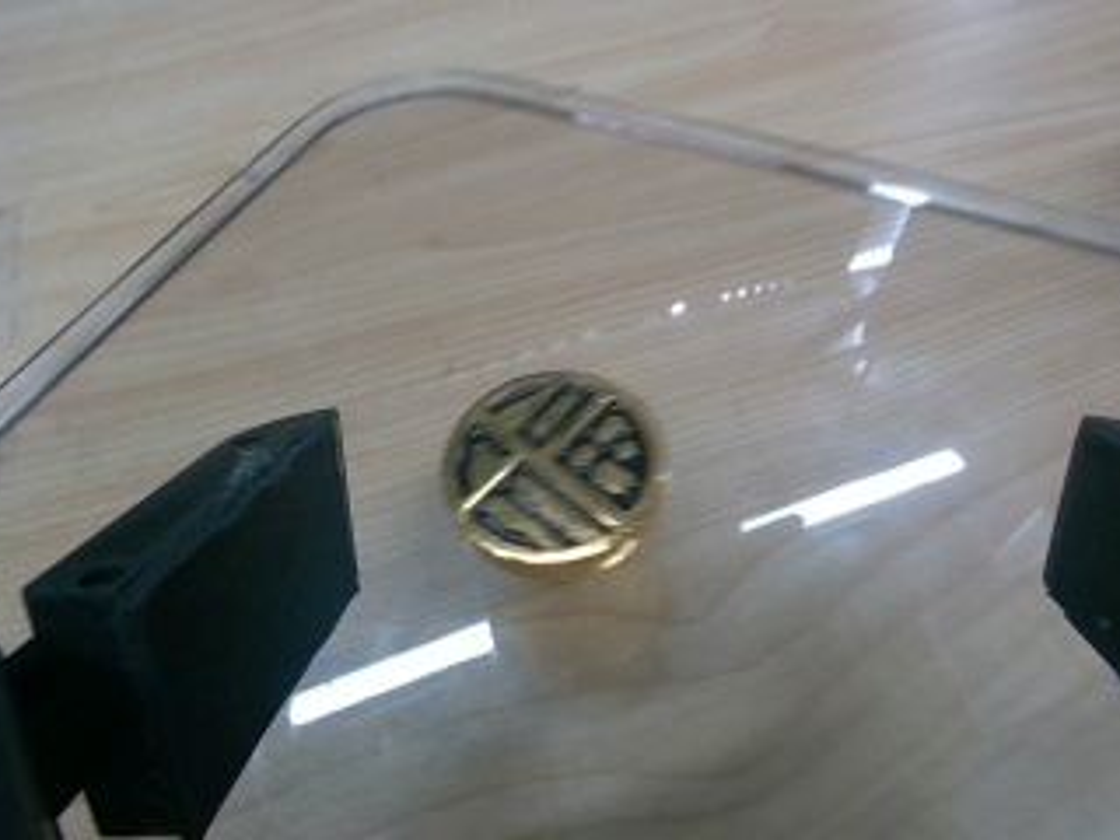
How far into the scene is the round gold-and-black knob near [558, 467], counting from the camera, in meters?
approximately 0.109m
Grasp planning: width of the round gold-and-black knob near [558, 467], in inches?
approximately 1.2in
